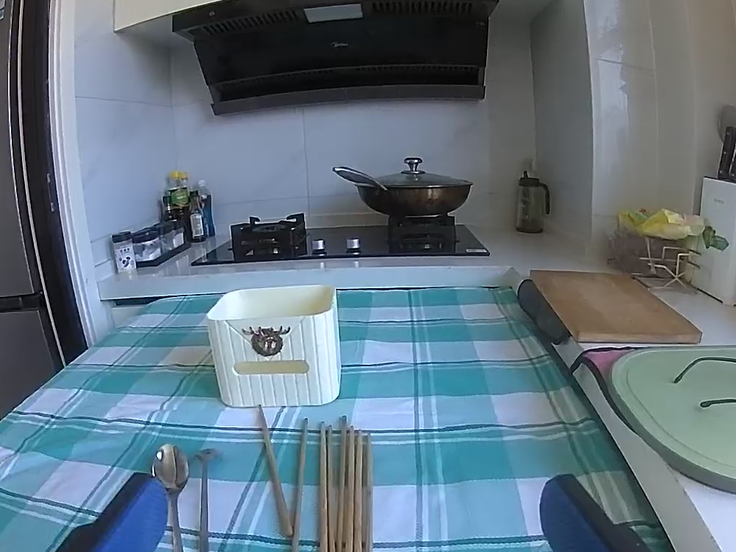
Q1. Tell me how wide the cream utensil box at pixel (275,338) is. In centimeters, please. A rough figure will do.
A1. I'd estimate 16 centimeters.

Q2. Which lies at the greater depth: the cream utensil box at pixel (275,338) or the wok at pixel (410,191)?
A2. The wok is the farther one.

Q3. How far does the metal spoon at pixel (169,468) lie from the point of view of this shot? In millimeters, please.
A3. Close to 436 millimeters.

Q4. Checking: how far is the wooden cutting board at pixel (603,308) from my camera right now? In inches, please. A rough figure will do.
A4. It's roughly 25 inches from the lens.

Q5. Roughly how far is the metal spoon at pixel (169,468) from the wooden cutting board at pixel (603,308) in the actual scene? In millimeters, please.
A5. Roughly 638 millimeters in a straight line.

